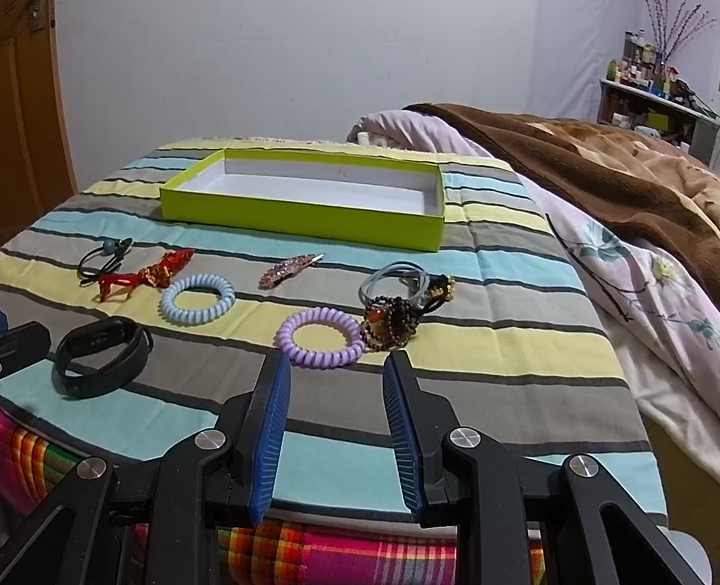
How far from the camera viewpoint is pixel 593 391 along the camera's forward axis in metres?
0.21

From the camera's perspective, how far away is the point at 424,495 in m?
0.07

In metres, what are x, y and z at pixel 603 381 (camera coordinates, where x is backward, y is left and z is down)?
(-0.218, -0.157, 0.060)

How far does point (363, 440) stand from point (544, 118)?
1078 mm

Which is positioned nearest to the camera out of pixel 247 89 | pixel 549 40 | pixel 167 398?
pixel 167 398

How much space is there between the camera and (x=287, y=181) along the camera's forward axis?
0.46m

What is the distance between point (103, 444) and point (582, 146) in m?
0.99

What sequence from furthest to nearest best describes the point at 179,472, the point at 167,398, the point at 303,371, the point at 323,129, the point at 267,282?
the point at 323,129 > the point at 267,282 > the point at 303,371 > the point at 167,398 > the point at 179,472

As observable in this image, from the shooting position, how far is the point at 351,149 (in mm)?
580

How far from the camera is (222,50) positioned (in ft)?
3.77

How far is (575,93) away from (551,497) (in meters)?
2.42

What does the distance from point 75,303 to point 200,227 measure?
144 millimetres

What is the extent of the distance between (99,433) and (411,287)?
23.2 cm

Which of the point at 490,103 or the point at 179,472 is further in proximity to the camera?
the point at 490,103

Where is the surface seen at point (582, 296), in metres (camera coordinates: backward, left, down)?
(-0.296, -0.185, 0.006)

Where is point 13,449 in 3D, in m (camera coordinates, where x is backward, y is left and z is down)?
(-0.146, 0.189, 0.094)

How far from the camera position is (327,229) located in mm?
343

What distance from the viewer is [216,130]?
1314 mm

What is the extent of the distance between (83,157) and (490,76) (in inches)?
70.06

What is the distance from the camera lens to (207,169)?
0.44 m

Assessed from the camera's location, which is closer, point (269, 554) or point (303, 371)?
point (269, 554)

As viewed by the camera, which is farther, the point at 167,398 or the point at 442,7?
the point at 442,7

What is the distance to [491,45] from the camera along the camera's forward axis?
149.4 cm
